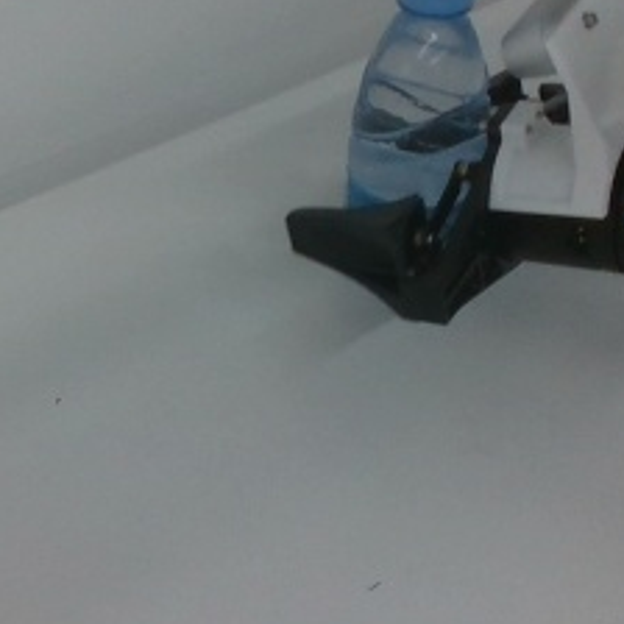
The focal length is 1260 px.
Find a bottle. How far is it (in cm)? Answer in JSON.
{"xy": [424, 82], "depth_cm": 55.1}
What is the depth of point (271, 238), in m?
0.656
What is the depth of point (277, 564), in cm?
51.0
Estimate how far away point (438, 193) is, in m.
0.574
